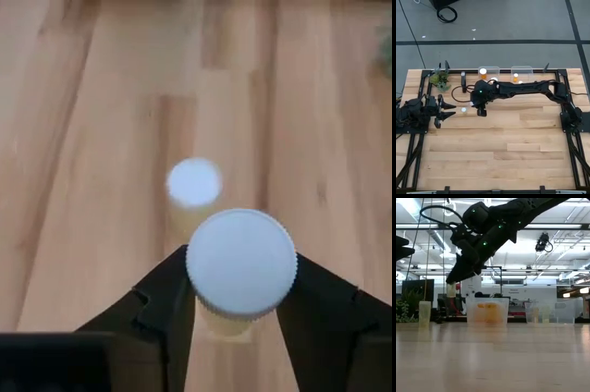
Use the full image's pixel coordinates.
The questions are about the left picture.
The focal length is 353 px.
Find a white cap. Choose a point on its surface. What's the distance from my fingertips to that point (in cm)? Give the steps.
Where the fingertips would meet: at (240, 258), depth ~ 10.9 cm
White cap: at (242, 265), depth ~ 8.3 cm
Forward = object depth - fingertip depth = 8.3 - 10.9 = -2.6 cm
Right of the fingertips ~ -0.2 cm
Down from the fingertips ~ -0.3 cm
Distance = sqrt(forward**2 + right**2 + down**2) = sqrt((-2.6)**2 + (-0.2)**2 + (-0.3)**2) = 2.6 cm
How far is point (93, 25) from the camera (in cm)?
30.2
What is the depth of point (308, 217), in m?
0.236
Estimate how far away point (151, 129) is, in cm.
26.0
